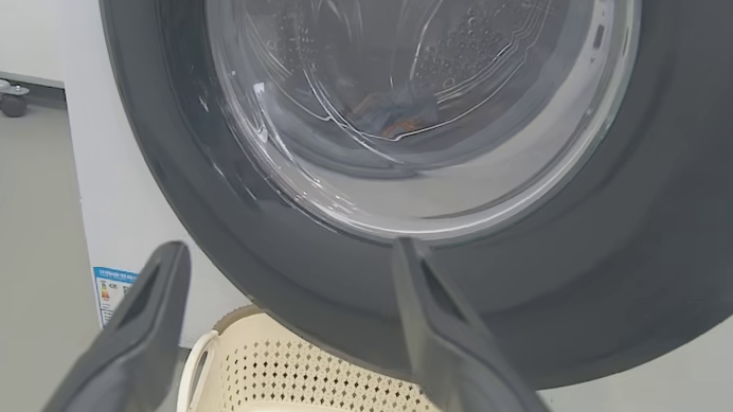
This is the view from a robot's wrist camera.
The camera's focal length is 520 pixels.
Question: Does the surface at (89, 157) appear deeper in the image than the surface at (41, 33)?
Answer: Nope

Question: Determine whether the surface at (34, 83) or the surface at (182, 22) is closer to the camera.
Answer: surface at (182, 22)

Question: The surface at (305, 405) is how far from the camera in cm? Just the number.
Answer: 53.6

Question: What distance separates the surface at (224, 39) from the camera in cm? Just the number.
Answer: 40.1

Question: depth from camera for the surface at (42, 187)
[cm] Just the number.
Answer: 72.2

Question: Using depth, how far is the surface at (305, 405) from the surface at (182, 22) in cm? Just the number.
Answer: 39.2

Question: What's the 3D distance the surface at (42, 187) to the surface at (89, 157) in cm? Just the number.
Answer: 38.1

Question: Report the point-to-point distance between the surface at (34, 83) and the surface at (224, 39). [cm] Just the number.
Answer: 75.9

